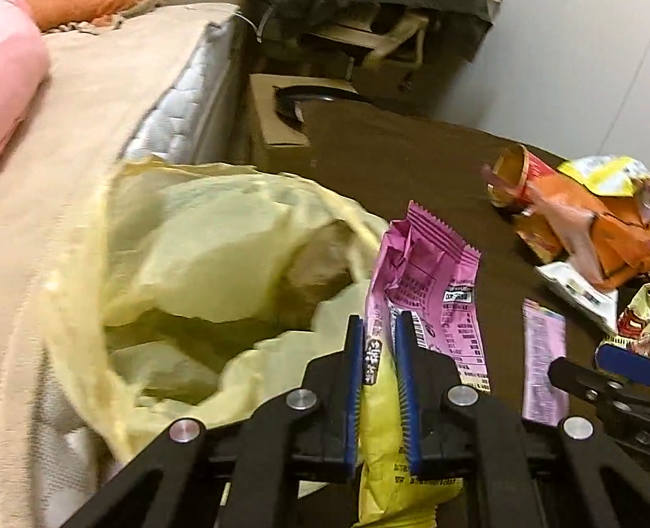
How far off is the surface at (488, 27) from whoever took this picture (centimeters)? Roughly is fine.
93 cm.
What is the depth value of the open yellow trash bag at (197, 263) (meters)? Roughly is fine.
0.23 m.
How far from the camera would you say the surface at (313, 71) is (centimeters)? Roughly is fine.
141 cm.
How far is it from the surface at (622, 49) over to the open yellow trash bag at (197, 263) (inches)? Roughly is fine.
41 in.
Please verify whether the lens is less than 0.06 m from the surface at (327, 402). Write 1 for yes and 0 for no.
0
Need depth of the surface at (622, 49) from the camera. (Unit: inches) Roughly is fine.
23 in.
